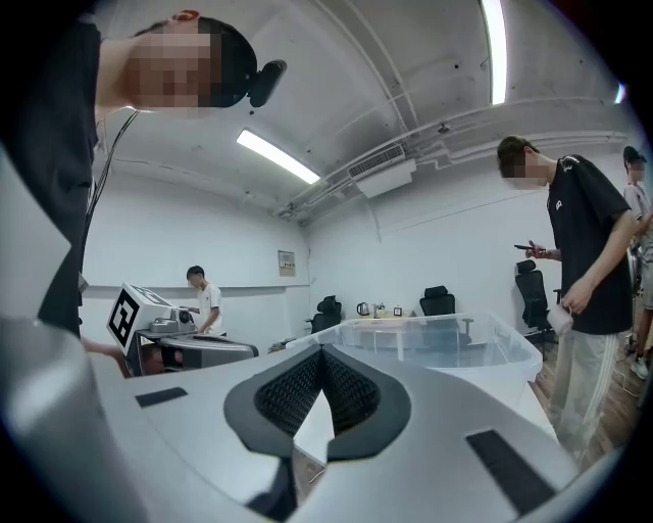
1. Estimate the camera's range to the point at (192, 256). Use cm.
Depth: 174.6 cm.
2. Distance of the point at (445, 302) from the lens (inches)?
Maybe 74.4 in.
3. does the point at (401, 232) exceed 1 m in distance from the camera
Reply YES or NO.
YES
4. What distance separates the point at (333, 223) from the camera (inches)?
The camera is 134.6 in from the point at (333, 223).
